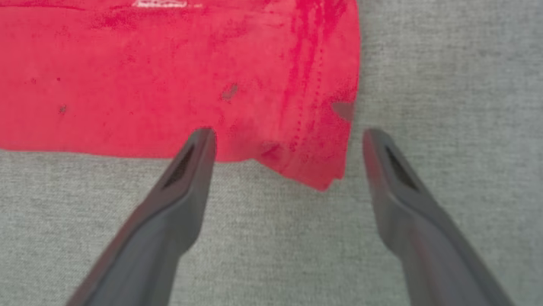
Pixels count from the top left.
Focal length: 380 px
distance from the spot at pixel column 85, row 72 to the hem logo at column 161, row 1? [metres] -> 0.04 m
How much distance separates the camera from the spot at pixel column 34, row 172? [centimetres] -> 16 cm
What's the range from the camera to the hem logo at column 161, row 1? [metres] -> 0.14 m
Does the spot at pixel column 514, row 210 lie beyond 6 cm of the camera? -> yes
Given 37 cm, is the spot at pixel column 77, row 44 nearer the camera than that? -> yes
